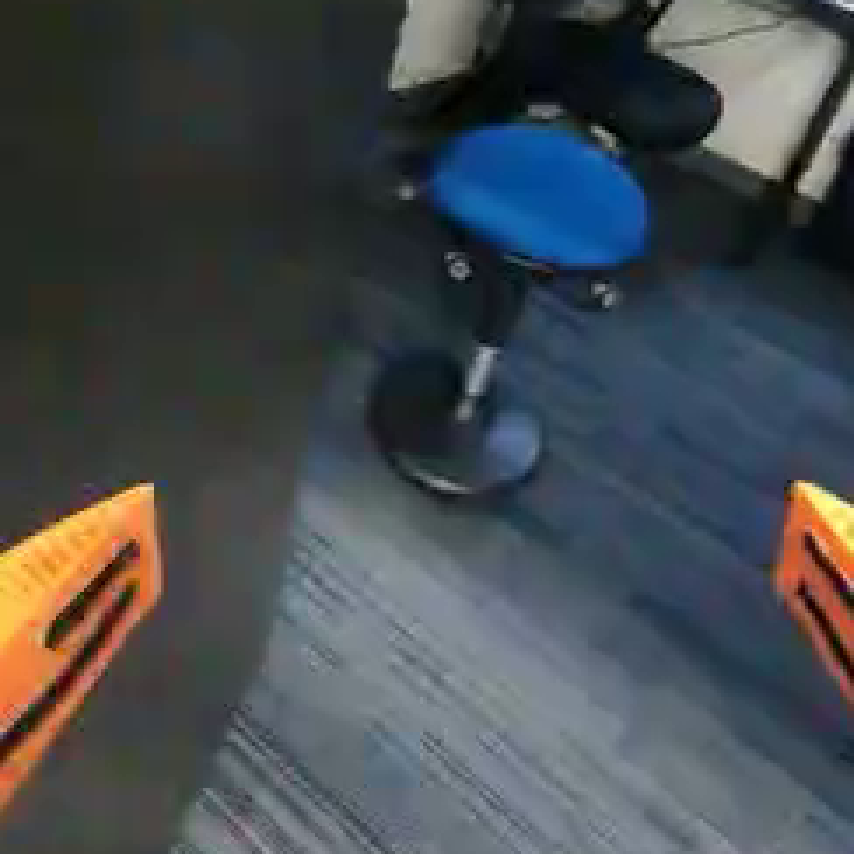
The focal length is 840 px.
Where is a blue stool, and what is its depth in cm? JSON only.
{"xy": [540, 204], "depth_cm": 117.0}
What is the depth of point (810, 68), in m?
2.669
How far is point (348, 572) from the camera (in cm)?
126.0
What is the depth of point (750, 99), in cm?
280.9
